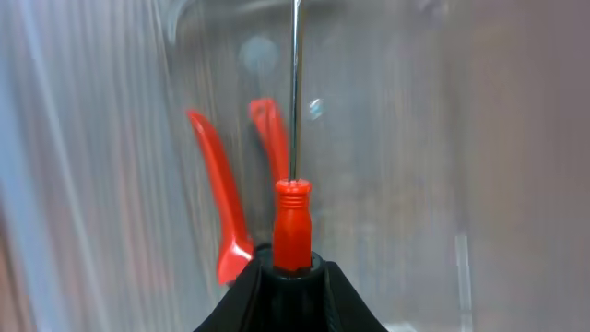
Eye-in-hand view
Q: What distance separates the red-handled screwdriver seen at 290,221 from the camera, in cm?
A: Roughly 8.2 cm.
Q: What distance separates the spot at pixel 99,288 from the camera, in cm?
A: Roughly 17.7 cm.
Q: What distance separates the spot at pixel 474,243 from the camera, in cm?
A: Roughly 19.1 cm.
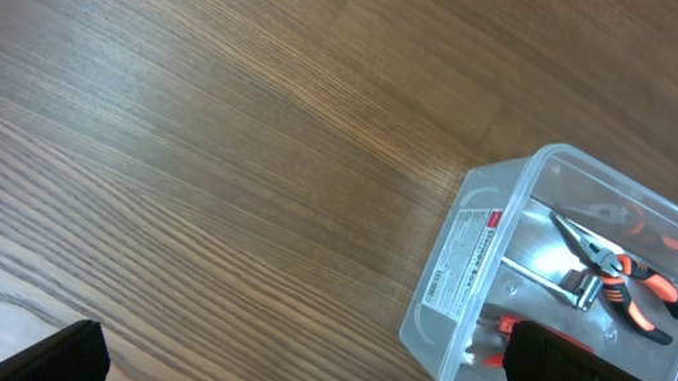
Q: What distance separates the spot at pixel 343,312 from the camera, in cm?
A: Roughly 34.4 cm.
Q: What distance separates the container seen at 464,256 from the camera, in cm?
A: Roughly 30.2 cm.
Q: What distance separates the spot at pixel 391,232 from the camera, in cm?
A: Roughly 35.4 cm.
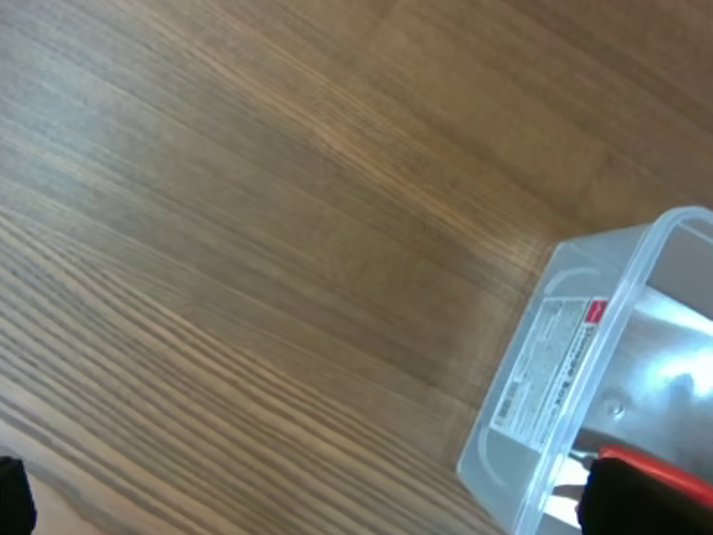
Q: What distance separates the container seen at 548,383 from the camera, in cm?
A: Roughly 29.3 cm.
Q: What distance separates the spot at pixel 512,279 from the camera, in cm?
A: Roughly 36.0 cm.
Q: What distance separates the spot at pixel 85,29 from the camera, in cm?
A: Roughly 30.2 cm.
